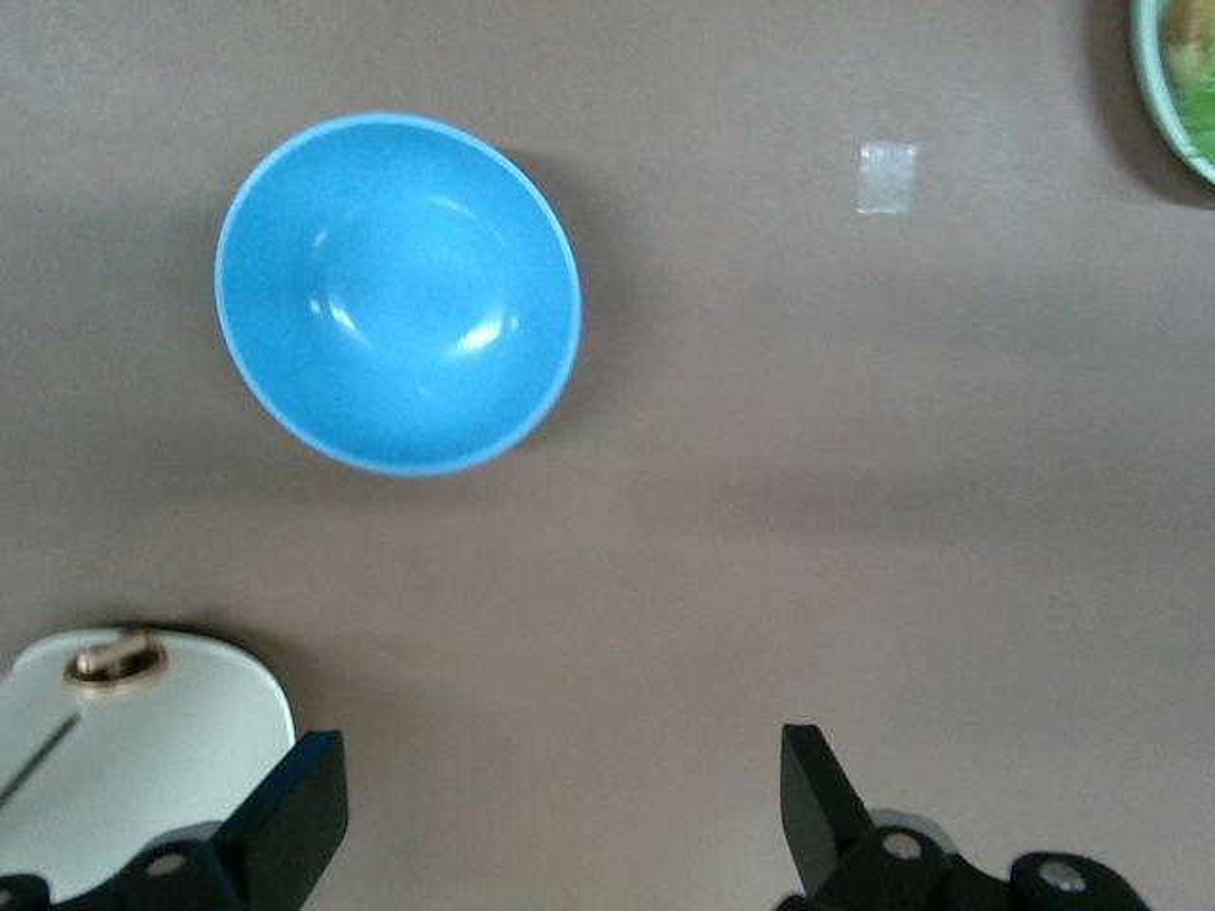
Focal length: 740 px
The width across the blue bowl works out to 134 mm.
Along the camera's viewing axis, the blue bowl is 320 mm out.
